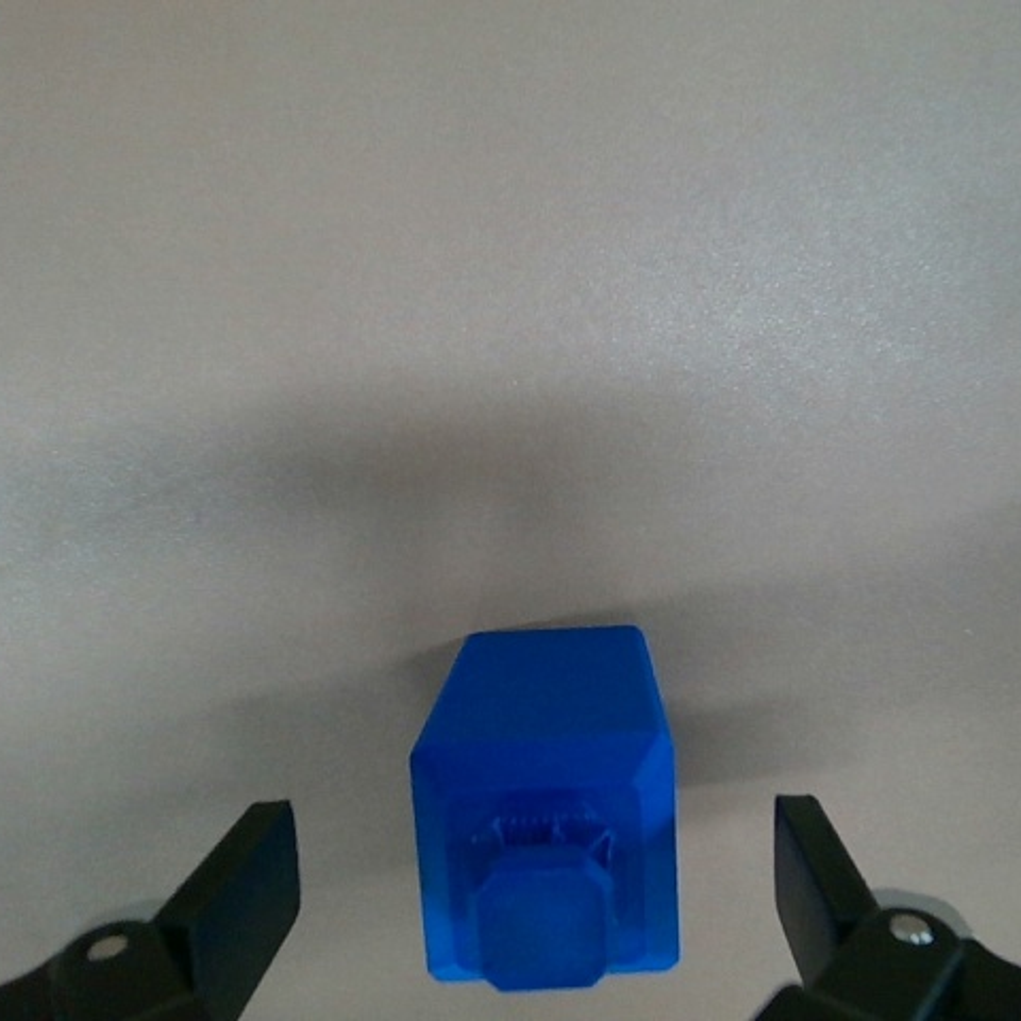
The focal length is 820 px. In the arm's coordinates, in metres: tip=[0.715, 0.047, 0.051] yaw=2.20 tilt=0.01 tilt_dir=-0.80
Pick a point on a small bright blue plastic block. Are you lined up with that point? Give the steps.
Small bright blue plastic block: pixel (545, 754)
Where the gripper would land: (542, 793)
Offset right in the picture ≈ 0.001 m
Offset up in the picture ≈ 0.012 m
Picture right, in the arm's axes = (cos(yaw), sin(yaw)) = (cos(2.20), sin(2.20)) = (-0.589, 0.808)
Picture up, in the arm's axes = (-sin(yaw), cos(yaw)) = (-0.808, -0.589)
Move = offset right × picture right + offset up × picture up = 0.001 × (-0.589, 0.808) + 0.012 × (-0.808, -0.589) = (-0.010, -0.006) m
Goal = tip + move = (0.715, 0.047) + (-0.010, -0.006) = (0.705, 0.041) m
Distance to move = √((-0.010)² + (-0.006)²) = 0.012 m
Lined up (within 0.02 m)? 0.012 < 0.02, so yes
